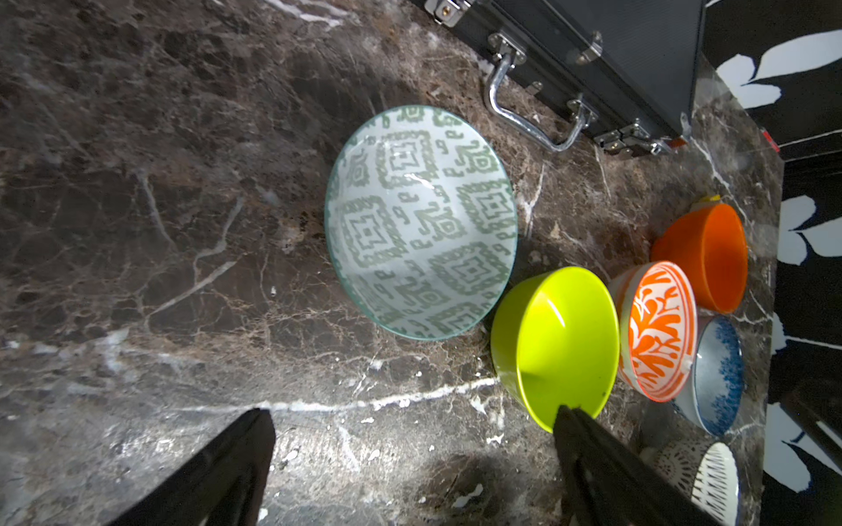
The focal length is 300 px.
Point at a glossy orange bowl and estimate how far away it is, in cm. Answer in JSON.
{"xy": [691, 243], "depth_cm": 30.5}
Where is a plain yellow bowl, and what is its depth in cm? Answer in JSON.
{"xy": [557, 327], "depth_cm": 26.2}
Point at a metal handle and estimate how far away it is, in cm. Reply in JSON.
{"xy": [510, 55], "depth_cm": 23.0}
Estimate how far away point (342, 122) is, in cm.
19.3
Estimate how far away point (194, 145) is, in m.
0.16
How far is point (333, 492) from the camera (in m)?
0.19
